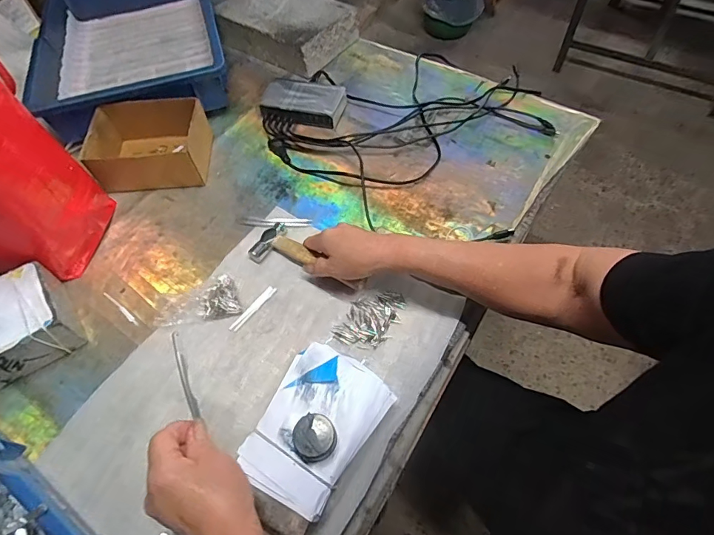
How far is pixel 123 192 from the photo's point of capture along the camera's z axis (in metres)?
0.625

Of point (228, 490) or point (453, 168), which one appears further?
point (453, 168)

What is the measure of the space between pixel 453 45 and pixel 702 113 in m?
0.845

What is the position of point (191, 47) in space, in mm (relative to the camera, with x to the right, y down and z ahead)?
(-298, -396, 780)

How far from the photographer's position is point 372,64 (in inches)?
30.18

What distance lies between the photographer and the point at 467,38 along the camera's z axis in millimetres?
1605

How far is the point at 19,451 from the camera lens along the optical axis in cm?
43.2

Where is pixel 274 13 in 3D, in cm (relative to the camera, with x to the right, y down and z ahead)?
(-14.5, -44.5, 75.9)

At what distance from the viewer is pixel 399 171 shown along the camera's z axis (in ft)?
2.070

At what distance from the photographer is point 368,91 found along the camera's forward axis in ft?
2.390

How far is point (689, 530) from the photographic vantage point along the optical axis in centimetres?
20.7

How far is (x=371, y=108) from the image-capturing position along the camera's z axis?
69.7cm

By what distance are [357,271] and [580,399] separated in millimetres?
719

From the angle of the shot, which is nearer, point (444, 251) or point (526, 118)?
point (444, 251)

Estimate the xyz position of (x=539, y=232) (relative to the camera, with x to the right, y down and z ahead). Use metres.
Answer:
(0.480, -0.092, 1.138)

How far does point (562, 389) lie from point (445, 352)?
2.021ft

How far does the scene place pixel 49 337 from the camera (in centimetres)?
47.1

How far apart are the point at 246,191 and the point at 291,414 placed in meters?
0.342

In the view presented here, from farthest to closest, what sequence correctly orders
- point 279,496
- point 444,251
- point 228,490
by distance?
point 444,251 → point 279,496 → point 228,490

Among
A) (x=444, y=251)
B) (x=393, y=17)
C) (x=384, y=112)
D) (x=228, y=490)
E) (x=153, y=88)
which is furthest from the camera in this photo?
(x=393, y=17)

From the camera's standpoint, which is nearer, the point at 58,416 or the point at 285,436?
the point at 285,436

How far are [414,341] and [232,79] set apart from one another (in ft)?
1.868

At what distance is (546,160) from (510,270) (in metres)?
0.292
